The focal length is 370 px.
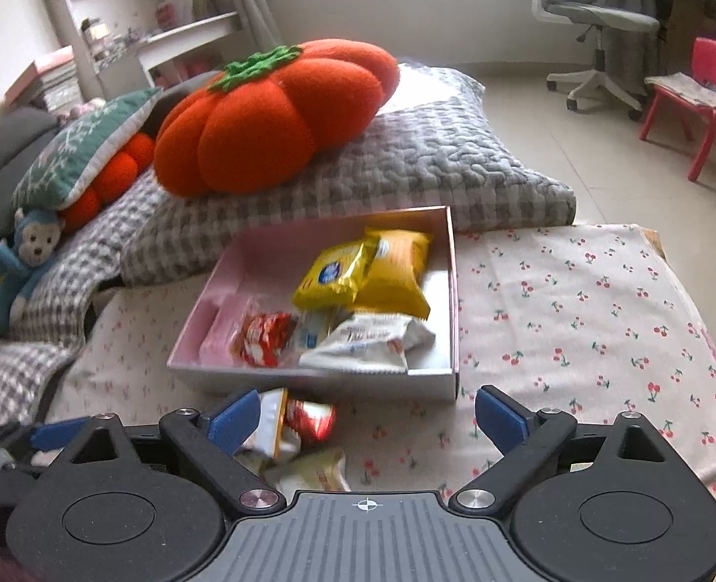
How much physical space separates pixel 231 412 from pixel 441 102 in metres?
0.567

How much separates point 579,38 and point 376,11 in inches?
42.51

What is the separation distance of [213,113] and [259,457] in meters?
0.380

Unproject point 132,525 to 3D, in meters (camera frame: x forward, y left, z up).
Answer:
(0.042, 0.037, -0.037)

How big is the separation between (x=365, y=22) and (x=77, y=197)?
181.8 cm

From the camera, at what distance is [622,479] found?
0.050m

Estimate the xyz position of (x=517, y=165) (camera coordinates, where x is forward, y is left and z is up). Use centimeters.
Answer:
(38.6, -18.5, 14.8)

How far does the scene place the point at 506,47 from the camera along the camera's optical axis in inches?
64.81

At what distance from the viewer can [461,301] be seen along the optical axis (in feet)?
1.102

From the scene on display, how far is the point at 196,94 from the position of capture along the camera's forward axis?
457mm

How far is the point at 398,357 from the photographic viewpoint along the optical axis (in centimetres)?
25.0

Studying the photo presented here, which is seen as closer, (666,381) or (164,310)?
(666,381)

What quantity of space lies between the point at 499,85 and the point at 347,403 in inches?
76.91

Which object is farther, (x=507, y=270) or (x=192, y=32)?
(x=192, y=32)

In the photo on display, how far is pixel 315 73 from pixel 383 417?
370 millimetres

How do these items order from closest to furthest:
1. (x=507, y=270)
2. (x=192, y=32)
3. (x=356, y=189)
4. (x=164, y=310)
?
(x=507, y=270)
(x=356, y=189)
(x=164, y=310)
(x=192, y=32)

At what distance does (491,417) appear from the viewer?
109mm

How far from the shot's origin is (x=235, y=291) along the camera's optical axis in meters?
0.415

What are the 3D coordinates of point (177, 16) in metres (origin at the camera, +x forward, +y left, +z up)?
(1.449, 1.020, 1.544)

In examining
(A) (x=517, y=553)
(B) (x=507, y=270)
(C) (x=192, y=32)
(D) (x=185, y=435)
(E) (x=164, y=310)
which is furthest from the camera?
(C) (x=192, y=32)

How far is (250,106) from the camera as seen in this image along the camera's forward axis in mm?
364

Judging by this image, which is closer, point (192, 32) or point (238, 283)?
point (238, 283)

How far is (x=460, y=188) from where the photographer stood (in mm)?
384
